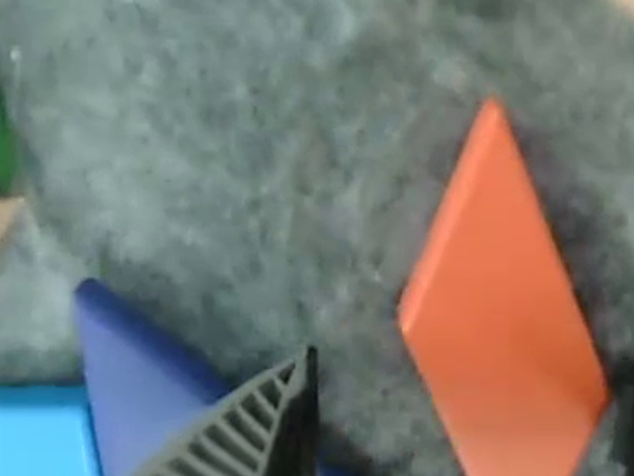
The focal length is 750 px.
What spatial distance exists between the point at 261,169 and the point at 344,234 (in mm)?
16

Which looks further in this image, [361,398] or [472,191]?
[361,398]

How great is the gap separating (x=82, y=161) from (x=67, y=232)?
1.2cm

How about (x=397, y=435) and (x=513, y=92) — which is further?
(x=397, y=435)

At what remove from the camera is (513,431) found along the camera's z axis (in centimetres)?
11.3

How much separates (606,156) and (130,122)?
0.069 m

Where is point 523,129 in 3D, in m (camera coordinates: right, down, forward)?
(0.029, -0.015, 0.105)

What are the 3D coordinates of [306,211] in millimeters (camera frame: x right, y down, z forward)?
(-2, -4, 115)

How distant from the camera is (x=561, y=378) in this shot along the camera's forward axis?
0.110 m

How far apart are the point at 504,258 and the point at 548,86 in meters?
0.025

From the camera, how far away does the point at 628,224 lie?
107mm

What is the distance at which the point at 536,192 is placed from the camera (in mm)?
107

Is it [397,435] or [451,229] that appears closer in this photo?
[451,229]

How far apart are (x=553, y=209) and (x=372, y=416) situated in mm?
46

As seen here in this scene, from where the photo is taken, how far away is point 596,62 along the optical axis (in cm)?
10.0

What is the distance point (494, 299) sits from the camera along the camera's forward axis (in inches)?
4.18

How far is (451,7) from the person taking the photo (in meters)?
0.101

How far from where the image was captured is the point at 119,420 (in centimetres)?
11.8

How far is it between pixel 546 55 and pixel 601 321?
4.1 cm

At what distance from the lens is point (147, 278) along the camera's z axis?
12.2cm

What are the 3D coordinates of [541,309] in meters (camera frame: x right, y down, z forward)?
(0.033, 0.010, 0.107)
